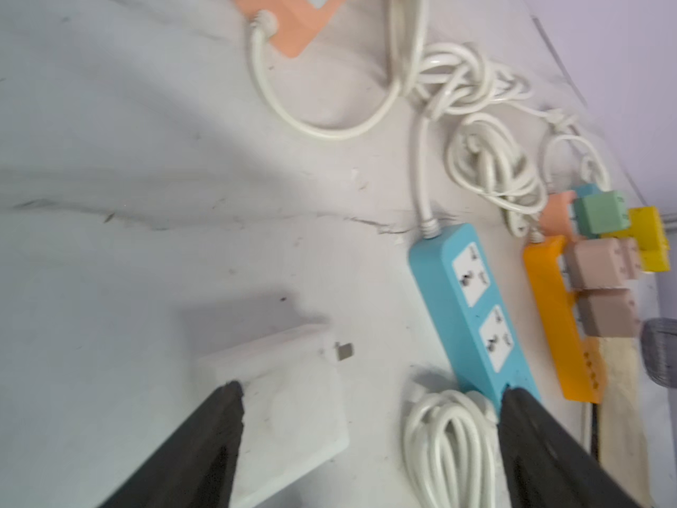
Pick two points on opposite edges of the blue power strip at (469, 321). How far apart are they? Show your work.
Physical size ≈ 5.6 cm
Endpoints: (439, 334), (505, 308)
Size in the image = √((505 - 439)² + (334 - 308)²) = 71 px
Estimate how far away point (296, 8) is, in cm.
19.5
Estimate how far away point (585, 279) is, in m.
0.36
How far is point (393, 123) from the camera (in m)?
0.28
